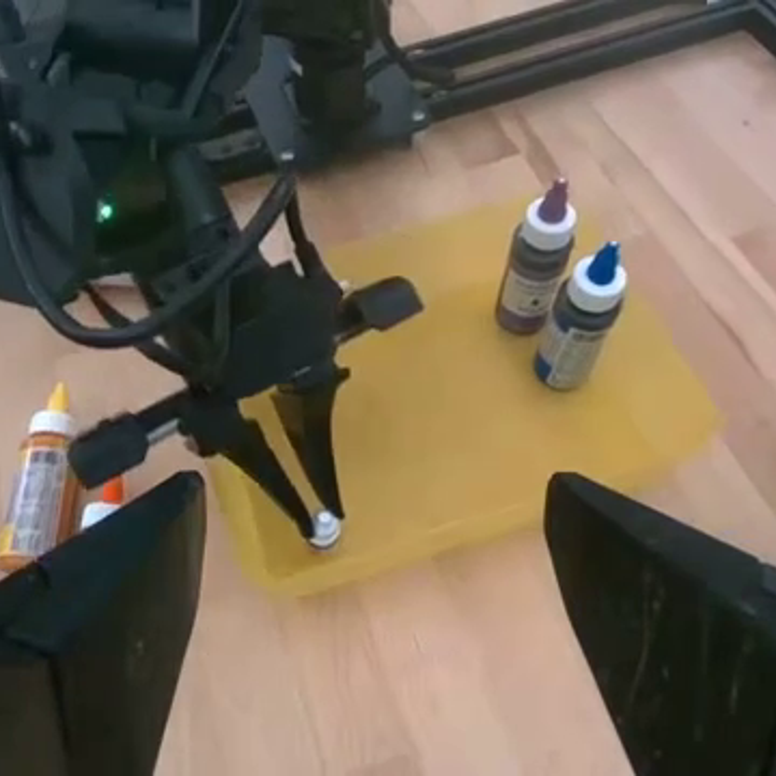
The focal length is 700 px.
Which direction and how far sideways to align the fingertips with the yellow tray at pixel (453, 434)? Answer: Right: 6.7 cm.
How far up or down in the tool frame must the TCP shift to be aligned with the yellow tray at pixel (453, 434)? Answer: Down: 12.3 cm.
